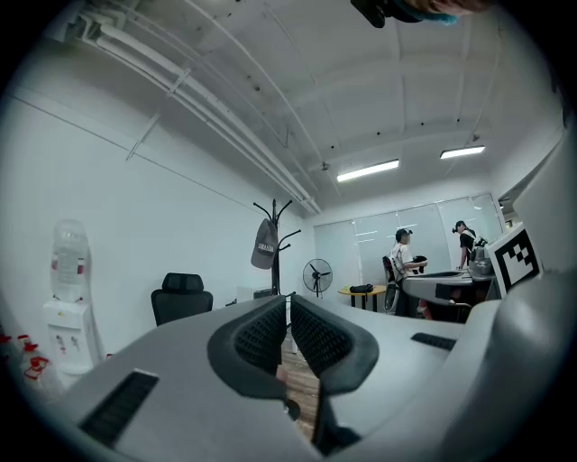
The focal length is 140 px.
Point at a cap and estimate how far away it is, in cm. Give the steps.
Location: (267, 236)
Edges: (260, 268), (271, 223)
Apparent size = sqrt((271 - 260)^2 + (268 - 223)^2) = 46 px
Physical size: about 27.7 cm
Depth = focal length * physical size / apparent size = 140 * 27.7 / 46 = 84.3 cm
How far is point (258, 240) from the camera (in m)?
0.771
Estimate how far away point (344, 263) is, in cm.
339.9
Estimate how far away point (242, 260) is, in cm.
189.1
